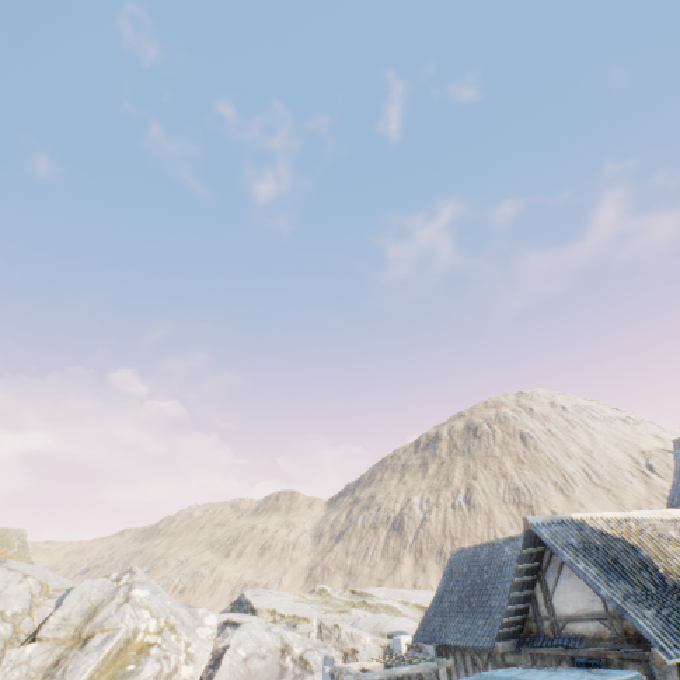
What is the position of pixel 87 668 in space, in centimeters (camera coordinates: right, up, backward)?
(-886, -1166, -1483)

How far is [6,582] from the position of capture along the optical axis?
1891cm

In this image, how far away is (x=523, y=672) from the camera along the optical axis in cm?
939

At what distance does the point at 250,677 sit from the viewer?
57.6 feet

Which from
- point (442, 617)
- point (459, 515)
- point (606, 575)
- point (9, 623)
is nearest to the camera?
point (606, 575)

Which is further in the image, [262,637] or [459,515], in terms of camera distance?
[459,515]

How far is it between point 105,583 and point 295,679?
30.8 ft

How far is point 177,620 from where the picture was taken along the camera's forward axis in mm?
18405

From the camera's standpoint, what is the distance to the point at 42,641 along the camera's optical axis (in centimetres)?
1653

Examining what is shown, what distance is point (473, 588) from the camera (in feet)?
49.5

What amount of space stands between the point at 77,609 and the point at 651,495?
251 feet

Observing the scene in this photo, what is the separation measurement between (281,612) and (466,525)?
50.3m

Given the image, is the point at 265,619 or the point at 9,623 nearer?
the point at 9,623

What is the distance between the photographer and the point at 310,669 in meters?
18.5

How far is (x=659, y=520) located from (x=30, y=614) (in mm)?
24438

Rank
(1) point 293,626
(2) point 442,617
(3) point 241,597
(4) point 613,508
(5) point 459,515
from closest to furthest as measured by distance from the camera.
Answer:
(2) point 442,617
(1) point 293,626
(3) point 241,597
(4) point 613,508
(5) point 459,515

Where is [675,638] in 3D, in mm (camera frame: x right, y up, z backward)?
(6526, -5869, -8044)

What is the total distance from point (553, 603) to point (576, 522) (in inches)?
85.8

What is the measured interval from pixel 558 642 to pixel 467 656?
4.55 metres

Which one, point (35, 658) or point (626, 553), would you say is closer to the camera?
point (626, 553)

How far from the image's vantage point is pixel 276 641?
65.4ft

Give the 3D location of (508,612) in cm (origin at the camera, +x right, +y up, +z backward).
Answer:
(454, -740, -1128)

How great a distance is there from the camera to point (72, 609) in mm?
17840
